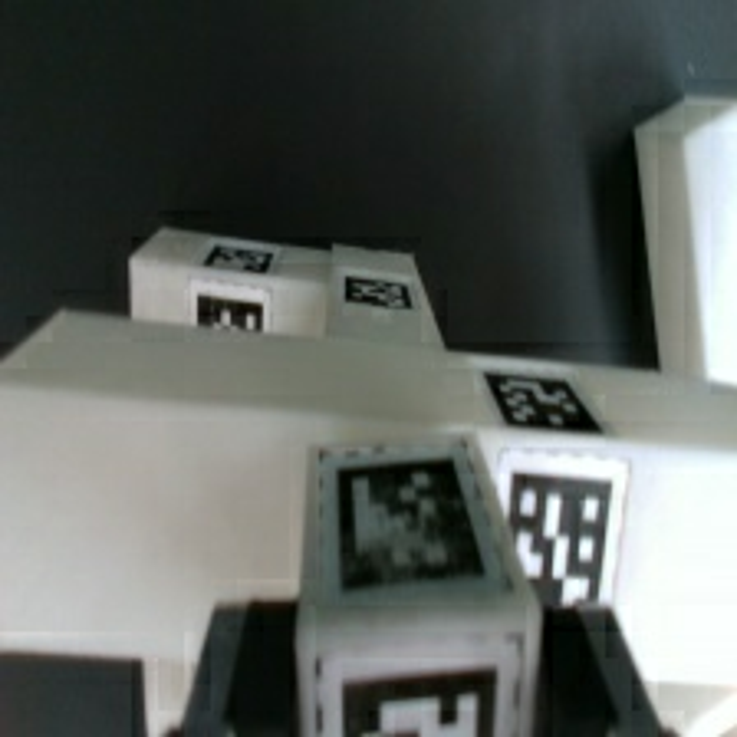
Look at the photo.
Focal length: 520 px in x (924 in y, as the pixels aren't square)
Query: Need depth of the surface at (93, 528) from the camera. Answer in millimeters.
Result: About 99 millimeters.
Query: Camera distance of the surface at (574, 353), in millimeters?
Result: About 202 millimeters.
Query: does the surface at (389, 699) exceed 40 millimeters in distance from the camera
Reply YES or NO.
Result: YES.
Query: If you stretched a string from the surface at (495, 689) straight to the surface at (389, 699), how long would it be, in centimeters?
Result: About 1.3 centimeters.
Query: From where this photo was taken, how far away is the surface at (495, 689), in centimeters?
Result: About 6.5 centimeters.
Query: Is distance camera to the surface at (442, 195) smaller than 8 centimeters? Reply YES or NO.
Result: NO.
